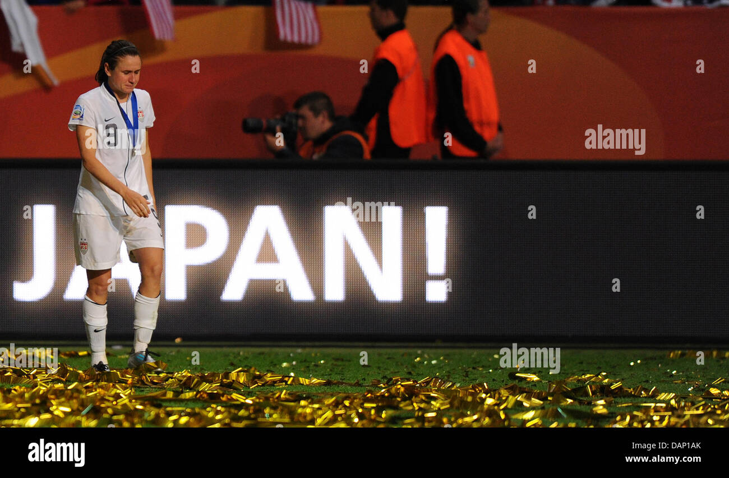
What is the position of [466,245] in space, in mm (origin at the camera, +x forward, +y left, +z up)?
(9031, -491, -31)

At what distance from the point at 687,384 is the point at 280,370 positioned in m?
1.92

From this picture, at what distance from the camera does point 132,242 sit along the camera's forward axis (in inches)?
332

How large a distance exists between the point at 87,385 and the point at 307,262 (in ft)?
5.52

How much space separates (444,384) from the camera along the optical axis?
7.95 meters

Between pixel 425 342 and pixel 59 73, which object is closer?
pixel 425 342

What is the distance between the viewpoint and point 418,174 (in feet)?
29.9

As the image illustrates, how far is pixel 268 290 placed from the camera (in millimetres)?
9062

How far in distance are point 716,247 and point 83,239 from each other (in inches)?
119

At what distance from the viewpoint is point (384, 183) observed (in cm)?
911

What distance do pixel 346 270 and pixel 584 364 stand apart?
1.26m

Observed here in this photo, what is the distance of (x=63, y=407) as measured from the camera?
6.81 meters

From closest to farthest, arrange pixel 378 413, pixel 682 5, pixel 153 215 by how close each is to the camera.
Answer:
1. pixel 378 413
2. pixel 153 215
3. pixel 682 5

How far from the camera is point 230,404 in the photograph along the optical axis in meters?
7.07

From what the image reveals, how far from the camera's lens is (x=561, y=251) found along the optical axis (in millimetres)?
9086

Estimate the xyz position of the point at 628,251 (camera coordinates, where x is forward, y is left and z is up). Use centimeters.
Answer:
(905, -128, -6)

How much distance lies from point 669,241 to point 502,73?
4425 millimetres

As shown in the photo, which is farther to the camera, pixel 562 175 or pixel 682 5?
pixel 682 5

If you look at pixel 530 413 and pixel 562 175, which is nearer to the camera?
pixel 530 413

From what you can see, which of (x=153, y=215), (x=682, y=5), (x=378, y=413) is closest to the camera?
(x=378, y=413)

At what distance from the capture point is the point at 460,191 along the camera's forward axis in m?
9.10

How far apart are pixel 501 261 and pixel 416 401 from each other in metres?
2.07

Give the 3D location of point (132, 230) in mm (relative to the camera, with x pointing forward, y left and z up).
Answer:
(8398, 1043, 36)
